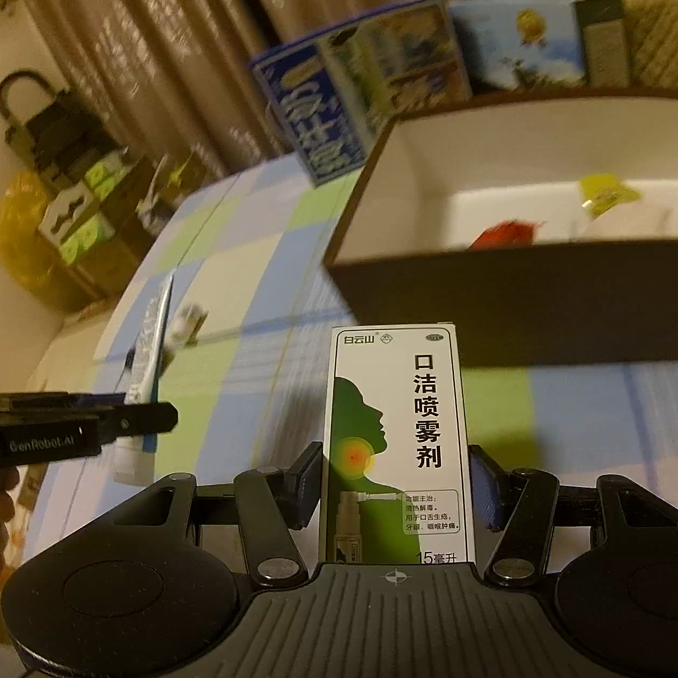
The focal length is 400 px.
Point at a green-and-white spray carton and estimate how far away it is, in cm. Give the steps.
Position in the image: (397, 442)
Endpoints: (323, 447), (466, 442)
Size in the image = √((466 - 323)² + (447 - 442)²) = 143 px
Real size ≈ 4.9 cm
Depth = focal length × real size / size in the image = 400 × 4.9 / 143 = 13.7 cm
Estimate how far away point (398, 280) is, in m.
0.239
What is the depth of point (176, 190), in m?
1.076
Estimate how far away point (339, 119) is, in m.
0.496
